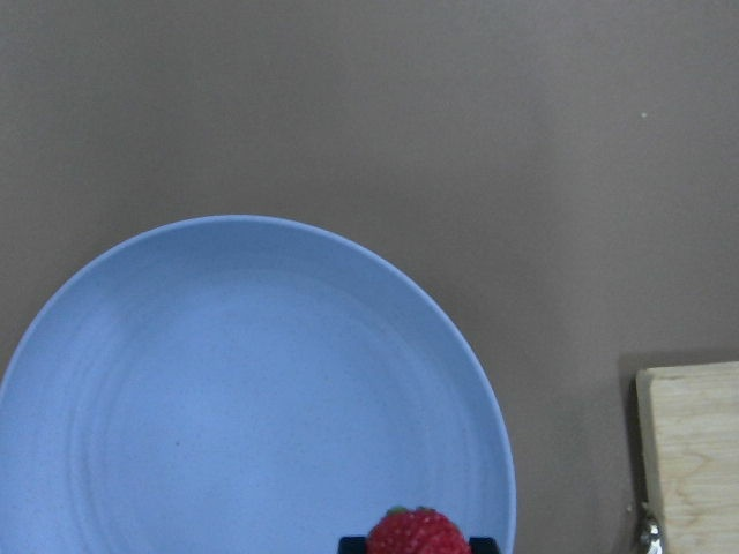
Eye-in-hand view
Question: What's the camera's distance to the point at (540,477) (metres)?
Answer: Approximately 0.230 m.

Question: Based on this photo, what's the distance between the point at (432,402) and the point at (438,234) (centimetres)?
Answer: Approximately 7.3 cm.

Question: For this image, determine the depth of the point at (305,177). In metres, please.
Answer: Approximately 0.246 m.

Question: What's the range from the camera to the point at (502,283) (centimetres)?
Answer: Approximately 23.4 cm.

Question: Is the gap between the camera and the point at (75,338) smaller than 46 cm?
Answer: Yep.

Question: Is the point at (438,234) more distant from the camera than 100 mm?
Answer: Yep.

